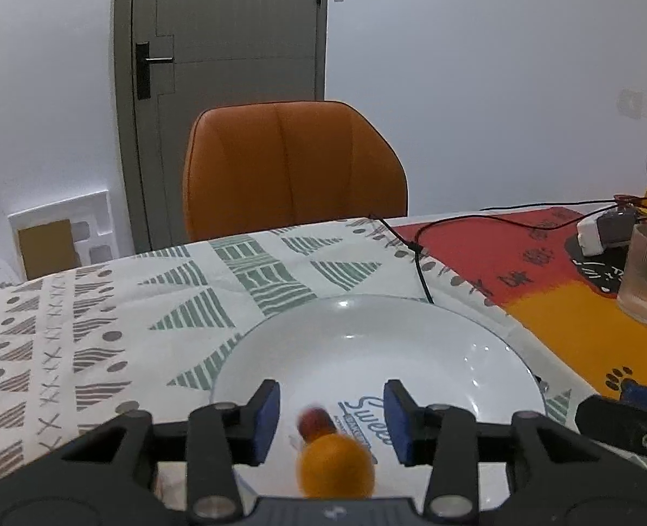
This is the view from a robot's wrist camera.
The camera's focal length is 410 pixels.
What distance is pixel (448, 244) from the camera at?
about 53.6 centimetres

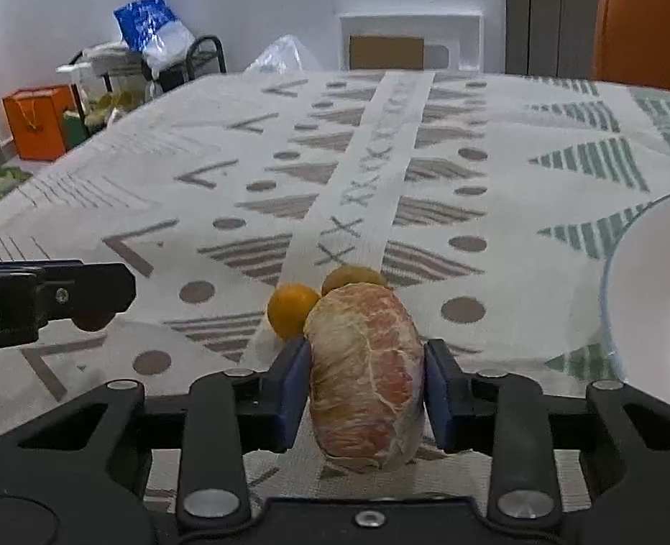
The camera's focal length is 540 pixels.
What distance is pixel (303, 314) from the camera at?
about 21.5 centimetres

